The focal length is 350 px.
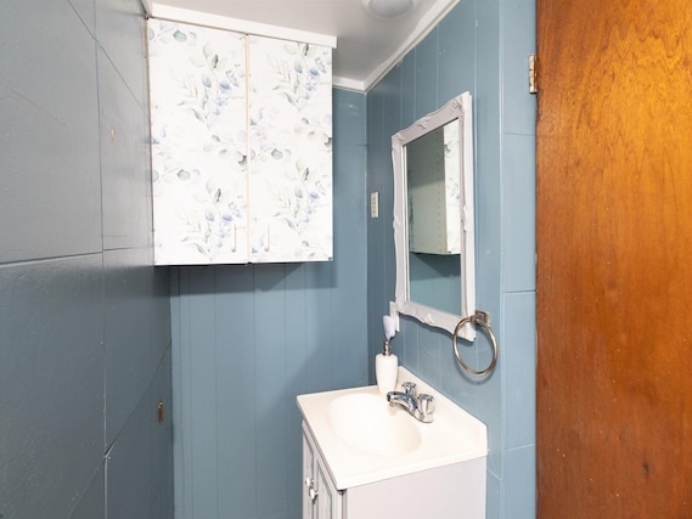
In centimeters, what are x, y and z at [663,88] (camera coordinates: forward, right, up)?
(67, 60, 32)

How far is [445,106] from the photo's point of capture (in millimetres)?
1103

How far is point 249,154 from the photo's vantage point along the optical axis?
1242mm

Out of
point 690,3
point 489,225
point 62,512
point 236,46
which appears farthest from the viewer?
point 236,46

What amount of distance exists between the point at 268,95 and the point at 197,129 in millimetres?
280

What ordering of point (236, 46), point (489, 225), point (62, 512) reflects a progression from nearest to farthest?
point (62, 512) → point (489, 225) → point (236, 46)

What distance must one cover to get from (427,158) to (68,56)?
1.02 metres

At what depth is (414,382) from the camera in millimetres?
1337

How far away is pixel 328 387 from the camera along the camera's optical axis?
70.1 inches

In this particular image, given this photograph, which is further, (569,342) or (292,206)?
(292,206)

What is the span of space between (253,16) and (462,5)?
0.70 meters

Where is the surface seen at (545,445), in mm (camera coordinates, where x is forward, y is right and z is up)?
(947, 536, -501)

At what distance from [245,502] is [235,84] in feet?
5.96

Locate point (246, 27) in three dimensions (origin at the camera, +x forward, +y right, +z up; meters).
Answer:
(1.23, -0.36, 0.83)

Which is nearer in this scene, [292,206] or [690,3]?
[690,3]

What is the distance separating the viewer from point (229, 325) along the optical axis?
1608 mm

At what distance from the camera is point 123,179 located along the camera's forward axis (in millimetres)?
861

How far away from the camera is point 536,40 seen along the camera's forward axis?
96 cm

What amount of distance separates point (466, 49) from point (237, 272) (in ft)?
4.10

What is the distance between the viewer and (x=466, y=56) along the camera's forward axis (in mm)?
1044

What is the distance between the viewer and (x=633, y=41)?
0.72 m

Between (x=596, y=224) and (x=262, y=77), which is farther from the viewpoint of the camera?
(x=262, y=77)

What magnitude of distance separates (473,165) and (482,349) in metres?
0.54
